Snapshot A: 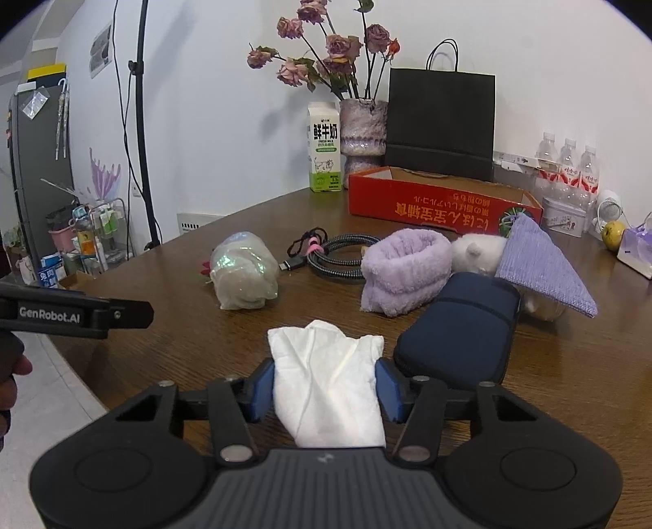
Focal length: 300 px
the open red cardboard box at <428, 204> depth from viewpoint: 44 centimetres
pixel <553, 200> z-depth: 52 centimetres
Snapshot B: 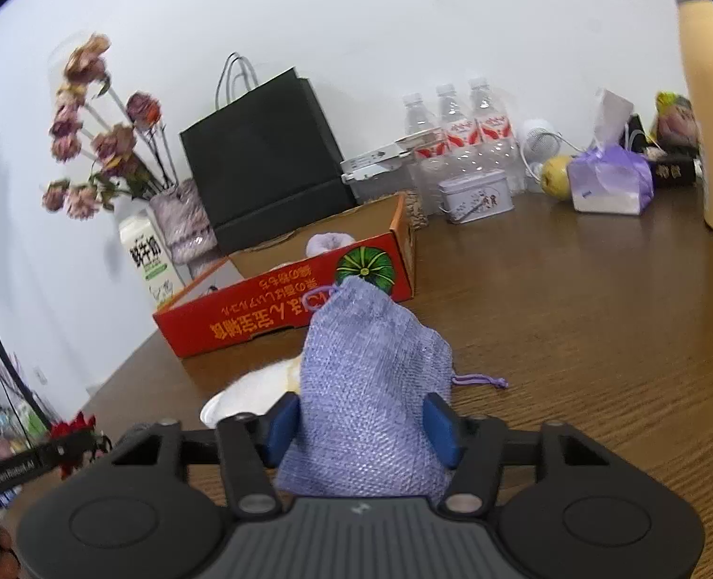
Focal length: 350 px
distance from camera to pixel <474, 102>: 53 centimetres
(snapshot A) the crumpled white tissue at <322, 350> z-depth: 15 centimetres
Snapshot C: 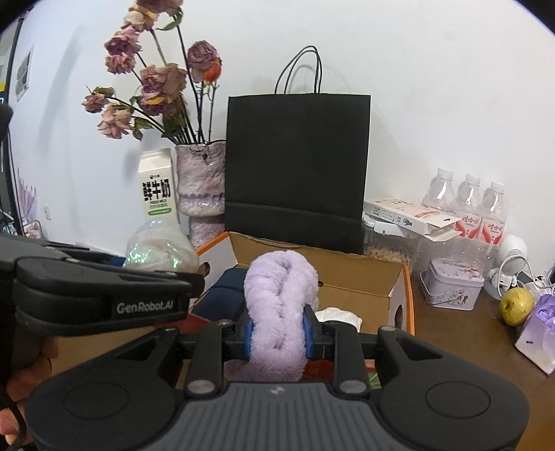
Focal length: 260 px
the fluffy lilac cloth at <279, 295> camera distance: 13 centimetres
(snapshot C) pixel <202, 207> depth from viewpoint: 48 centimetres
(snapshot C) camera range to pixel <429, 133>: 39 centimetres
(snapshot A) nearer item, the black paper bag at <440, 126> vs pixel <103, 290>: pixel <103, 290>
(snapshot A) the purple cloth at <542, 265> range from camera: 21 centimetres
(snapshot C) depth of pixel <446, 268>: 38 centimetres
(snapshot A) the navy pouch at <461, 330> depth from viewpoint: 18 centimetres
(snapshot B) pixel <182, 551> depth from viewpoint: 4 centimetres
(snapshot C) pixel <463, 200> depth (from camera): 39 centimetres
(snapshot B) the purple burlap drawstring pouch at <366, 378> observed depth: 13 centimetres
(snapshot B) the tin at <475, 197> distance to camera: 49 centimetres
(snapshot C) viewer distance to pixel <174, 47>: 47 centimetres
